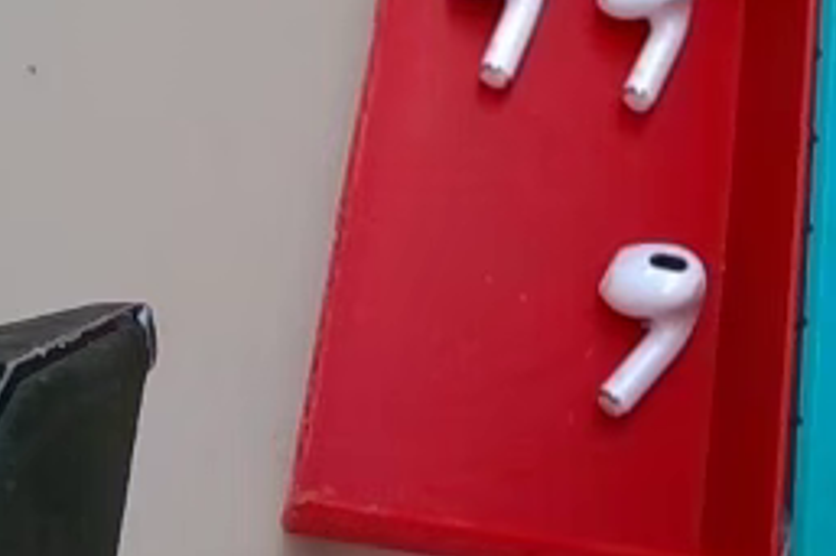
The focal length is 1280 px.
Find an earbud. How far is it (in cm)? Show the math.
Position in the image: (655, 284)
Edge pixels: (652, 245), (652, 385)
Apparent span = 385 - 245 = 140 px
True span ≈ 2.5 cm
Depth = focal length × true span / apparent span = 1280 × 2.5 / 140 = 22.9 cm
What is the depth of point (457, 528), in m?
0.196
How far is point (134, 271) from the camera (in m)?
0.218
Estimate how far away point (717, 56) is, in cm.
25.2
